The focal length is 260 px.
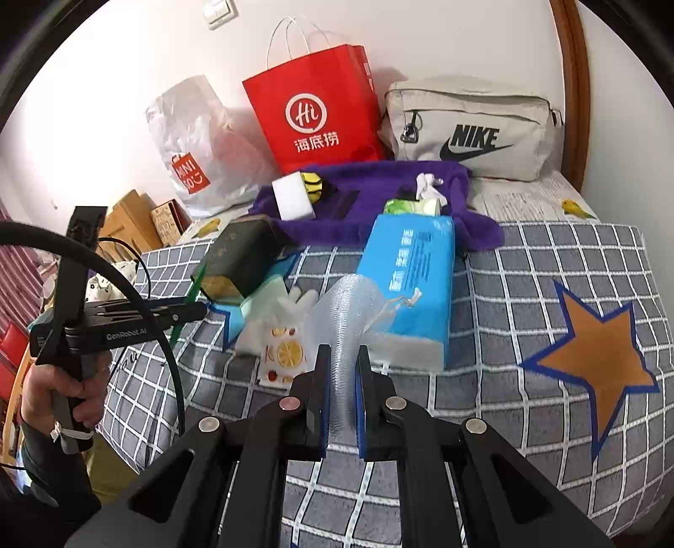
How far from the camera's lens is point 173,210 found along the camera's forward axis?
31.82 inches

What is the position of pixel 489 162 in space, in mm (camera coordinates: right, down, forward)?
(266, -226, 377)

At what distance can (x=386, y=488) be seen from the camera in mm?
151

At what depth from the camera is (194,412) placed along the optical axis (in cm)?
23.3

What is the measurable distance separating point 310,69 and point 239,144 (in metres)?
0.227

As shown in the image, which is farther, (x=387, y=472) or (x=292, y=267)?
(x=292, y=267)

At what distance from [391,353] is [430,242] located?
0.111m

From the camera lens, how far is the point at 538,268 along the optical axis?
245mm

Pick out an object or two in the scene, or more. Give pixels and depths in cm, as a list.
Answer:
- tissue pack (408, 291): 20.4 cm

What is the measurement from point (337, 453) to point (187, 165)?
1.884 ft

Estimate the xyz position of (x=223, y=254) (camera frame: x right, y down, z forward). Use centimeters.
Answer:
(-15.6, -4.3, 31.4)

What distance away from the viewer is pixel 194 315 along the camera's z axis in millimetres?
216

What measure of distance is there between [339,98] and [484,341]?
0.448 meters

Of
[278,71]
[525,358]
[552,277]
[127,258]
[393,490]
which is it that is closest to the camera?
[393,490]

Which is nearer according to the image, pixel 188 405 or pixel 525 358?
pixel 525 358

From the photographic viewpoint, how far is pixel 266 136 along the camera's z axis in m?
0.475

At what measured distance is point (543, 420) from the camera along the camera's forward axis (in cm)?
14.0

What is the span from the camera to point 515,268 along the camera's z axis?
0.835ft
